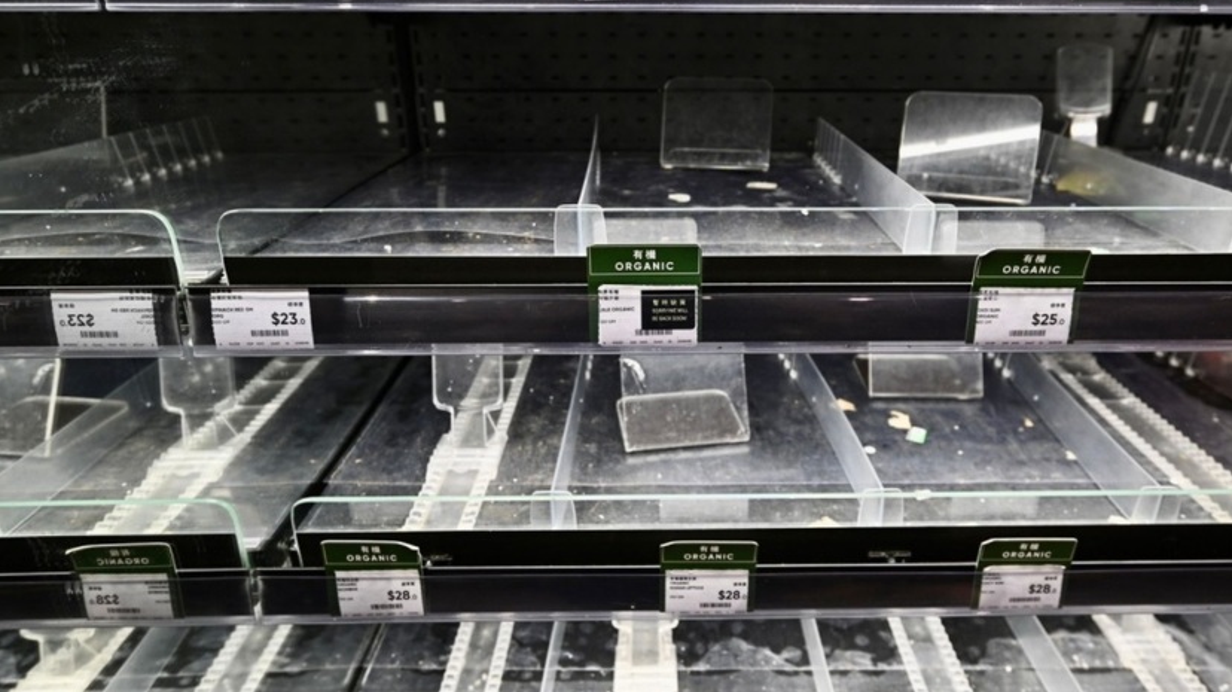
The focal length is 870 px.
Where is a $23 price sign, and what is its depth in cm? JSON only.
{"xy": [262, 320], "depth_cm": 53.0}
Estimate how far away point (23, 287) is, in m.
0.520
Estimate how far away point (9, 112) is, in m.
0.594
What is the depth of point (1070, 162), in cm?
71.9
